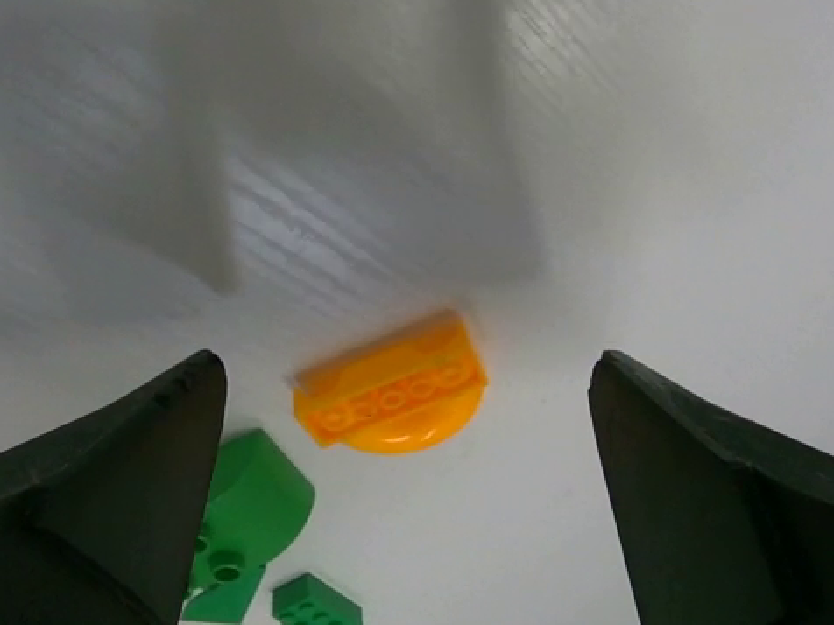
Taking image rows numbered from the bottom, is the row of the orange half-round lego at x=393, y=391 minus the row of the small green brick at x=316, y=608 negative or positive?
positive

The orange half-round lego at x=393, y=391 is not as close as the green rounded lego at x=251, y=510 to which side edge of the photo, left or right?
left

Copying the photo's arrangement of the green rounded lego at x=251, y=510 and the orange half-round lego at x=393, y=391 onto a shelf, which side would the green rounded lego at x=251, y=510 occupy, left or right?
left

